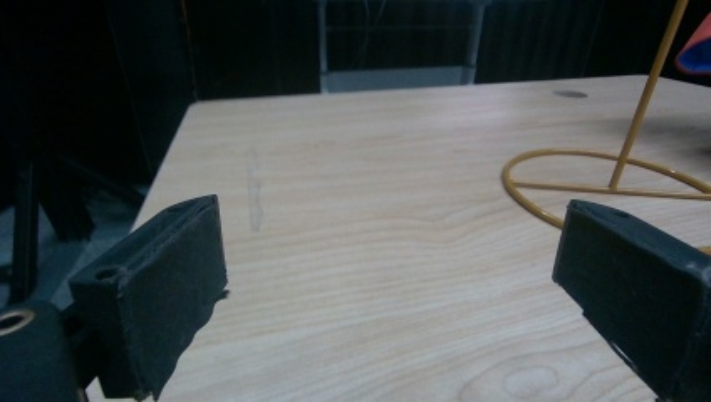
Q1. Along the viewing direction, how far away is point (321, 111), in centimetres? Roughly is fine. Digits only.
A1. 48

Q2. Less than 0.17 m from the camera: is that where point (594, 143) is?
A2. no

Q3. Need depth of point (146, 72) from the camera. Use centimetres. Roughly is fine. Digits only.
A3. 120

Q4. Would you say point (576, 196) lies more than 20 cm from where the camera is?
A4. yes

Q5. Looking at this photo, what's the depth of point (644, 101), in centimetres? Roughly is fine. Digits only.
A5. 25

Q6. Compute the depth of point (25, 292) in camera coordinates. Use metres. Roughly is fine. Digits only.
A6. 0.95

